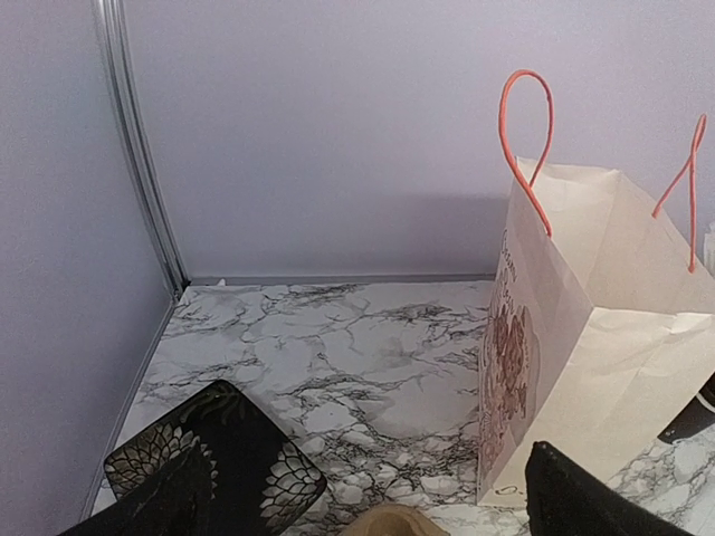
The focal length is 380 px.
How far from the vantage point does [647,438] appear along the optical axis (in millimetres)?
208

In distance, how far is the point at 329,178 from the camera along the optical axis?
537 millimetres

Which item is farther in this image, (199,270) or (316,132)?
(199,270)

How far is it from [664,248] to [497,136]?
1.074ft

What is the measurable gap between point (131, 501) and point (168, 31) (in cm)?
55.8

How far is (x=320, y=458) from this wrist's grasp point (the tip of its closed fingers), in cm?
31.6

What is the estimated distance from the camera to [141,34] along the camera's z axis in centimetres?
39.5

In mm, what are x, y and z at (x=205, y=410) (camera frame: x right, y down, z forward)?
(-187, 158, 397)

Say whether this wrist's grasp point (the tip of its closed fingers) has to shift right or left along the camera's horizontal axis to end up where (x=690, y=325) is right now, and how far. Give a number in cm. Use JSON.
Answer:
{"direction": "right", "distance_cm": 17.4}

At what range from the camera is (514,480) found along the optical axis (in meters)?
0.268

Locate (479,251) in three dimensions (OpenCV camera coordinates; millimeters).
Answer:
(193, -40, 611)

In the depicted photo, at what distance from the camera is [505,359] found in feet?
1.011

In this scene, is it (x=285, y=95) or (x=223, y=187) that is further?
(x=223, y=187)

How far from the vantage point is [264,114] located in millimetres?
479

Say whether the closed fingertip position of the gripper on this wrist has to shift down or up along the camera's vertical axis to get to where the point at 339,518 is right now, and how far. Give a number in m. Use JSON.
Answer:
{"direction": "down", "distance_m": 0.183}

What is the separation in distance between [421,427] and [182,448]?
0.273m

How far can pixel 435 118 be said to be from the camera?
48.3 cm

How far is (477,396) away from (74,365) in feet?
1.639

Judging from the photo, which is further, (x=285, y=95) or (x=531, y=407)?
(x=285, y=95)

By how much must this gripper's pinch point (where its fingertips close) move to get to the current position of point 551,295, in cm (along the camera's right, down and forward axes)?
(10.8, -4.2, 11.0)

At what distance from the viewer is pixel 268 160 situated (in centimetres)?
52.1

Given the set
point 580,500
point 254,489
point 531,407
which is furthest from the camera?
point 254,489

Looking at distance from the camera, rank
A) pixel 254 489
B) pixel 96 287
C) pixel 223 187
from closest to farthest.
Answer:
pixel 254 489
pixel 96 287
pixel 223 187

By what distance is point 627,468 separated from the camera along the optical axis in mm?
323

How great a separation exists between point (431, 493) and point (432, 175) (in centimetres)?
41.7

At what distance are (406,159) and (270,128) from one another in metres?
0.196

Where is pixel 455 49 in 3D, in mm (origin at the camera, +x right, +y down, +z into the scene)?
(118, -296, 424)
